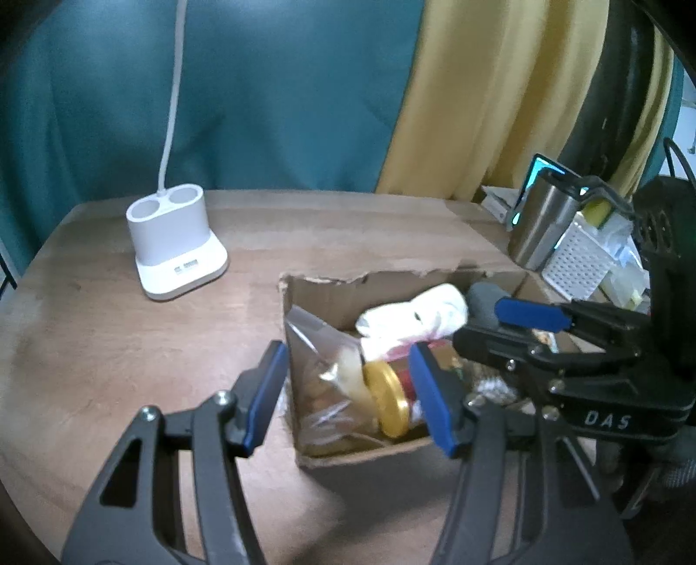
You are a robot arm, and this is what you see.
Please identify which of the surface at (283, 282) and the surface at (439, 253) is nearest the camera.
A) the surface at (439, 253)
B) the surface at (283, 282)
B)

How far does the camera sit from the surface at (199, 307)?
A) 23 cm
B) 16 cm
A)

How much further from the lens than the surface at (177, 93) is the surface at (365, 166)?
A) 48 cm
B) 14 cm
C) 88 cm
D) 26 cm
D)

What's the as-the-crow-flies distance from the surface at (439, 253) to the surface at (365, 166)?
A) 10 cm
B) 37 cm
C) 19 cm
C)

